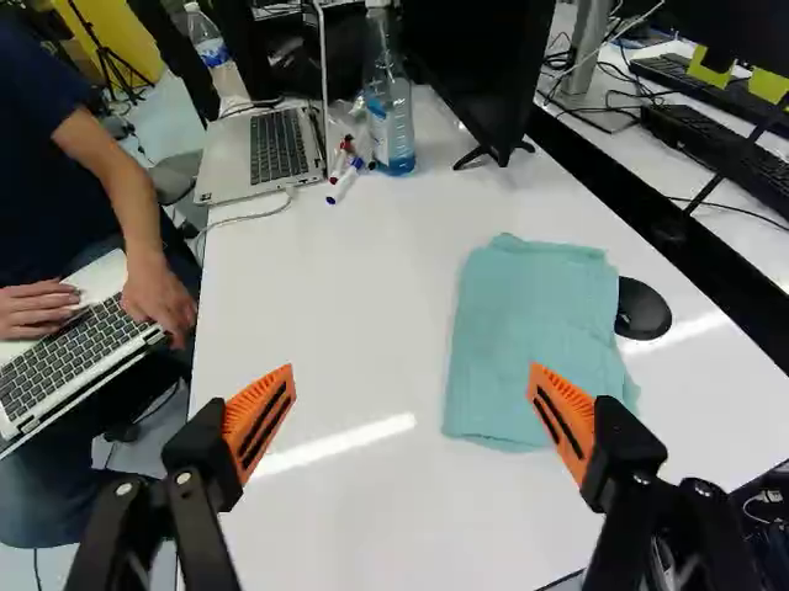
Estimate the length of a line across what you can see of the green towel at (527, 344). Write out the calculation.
Real size ≈ 16.5 cm
Opposite edges: (452, 336), (619, 355)
Size in the image = √((619 − 452)² + (355 − 336)²) = 168 px
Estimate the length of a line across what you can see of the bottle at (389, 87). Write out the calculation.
Real size ≈ 6.8 cm
Opposite edges: (363, 89), (409, 86)
Size in the image = √((409 − 363)² + (89 − 86)²) = 46 px
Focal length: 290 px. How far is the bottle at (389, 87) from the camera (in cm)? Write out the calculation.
Distance = focal length × real size ÷ size in the image = 290 × 6.8 ÷ 46 = 42.9 cm
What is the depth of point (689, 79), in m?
0.62
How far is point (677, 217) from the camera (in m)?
0.42
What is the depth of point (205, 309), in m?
0.37
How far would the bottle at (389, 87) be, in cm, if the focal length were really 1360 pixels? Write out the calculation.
Distance = focal length × real size ÷ size in the image = 1360 × 6.8 ÷ 46 = 201.0 cm
